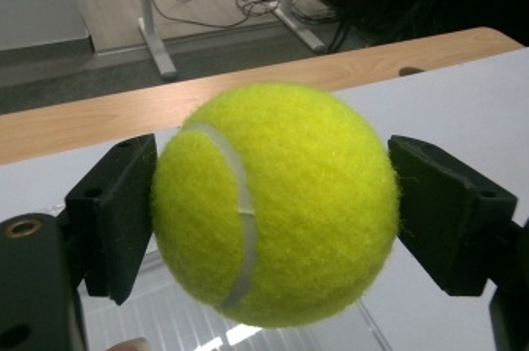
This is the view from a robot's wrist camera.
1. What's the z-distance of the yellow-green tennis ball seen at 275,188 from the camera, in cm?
7.9
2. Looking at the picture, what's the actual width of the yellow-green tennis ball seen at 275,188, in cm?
6.7
